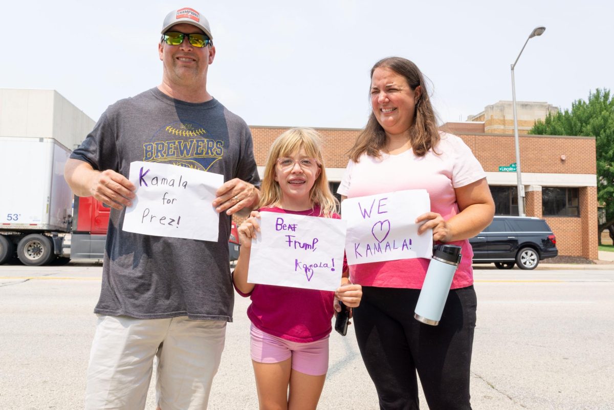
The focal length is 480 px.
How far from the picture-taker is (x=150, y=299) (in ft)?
7.30

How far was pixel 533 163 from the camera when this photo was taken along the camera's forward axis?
23875 mm

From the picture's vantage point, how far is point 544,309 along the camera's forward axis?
843 cm

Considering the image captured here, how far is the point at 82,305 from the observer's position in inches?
318

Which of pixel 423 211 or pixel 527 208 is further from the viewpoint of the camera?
pixel 527 208

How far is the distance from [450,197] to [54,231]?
624 inches

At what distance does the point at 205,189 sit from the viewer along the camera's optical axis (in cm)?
235

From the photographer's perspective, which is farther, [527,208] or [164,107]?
[527,208]

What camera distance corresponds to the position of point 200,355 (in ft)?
7.72

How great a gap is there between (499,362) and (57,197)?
1415cm

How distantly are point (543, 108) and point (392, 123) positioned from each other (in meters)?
62.6

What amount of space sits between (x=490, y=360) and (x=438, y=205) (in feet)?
12.0

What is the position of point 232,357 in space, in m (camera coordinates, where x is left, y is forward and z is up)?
(0.81, 5.22, -1.67)

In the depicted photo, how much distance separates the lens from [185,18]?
2.34 metres

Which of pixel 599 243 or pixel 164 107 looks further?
pixel 599 243

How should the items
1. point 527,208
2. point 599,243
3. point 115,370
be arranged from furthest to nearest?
point 599,243, point 527,208, point 115,370

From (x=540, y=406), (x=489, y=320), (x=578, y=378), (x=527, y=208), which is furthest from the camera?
(x=527, y=208)

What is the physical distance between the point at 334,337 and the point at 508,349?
2.14m

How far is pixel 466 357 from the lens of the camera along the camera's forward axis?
89.3 inches

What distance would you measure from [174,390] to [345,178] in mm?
1388

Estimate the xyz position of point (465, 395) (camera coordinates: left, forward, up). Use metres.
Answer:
(-0.76, 2.28, -0.91)

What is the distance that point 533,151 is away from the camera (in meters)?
23.9

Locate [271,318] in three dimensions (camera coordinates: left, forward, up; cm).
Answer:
(19, 253, -60)
